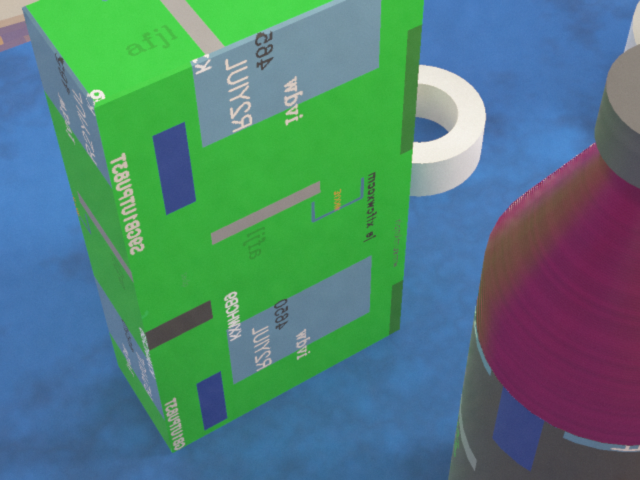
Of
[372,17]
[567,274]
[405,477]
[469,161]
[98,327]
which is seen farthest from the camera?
[469,161]

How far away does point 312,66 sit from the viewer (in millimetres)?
295

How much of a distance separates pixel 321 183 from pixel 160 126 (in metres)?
0.07

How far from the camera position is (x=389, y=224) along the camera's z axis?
0.37 meters

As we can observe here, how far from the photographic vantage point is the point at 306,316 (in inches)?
14.85

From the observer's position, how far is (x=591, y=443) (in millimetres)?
265

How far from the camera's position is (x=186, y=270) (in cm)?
32.5

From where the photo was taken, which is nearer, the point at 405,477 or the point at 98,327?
the point at 405,477

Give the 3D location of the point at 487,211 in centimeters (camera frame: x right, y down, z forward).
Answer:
(6.4, -1.1, 45.3)

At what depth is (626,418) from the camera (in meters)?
0.26

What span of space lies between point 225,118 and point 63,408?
0.15 meters

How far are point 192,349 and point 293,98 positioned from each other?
3.63 inches

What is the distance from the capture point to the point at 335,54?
29.7 centimetres

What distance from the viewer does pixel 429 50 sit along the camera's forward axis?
508 mm

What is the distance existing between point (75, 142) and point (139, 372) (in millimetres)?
100

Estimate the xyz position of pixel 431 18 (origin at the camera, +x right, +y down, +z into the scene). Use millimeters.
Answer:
(49, -97, 521)

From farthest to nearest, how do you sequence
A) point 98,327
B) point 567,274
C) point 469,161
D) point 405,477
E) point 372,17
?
point 469,161
point 98,327
point 405,477
point 372,17
point 567,274

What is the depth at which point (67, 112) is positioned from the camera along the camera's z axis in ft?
0.96

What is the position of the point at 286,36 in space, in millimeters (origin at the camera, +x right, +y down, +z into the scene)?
(-8, -48, 283)

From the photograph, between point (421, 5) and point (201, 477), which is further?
point (201, 477)

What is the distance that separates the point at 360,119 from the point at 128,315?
0.293 feet
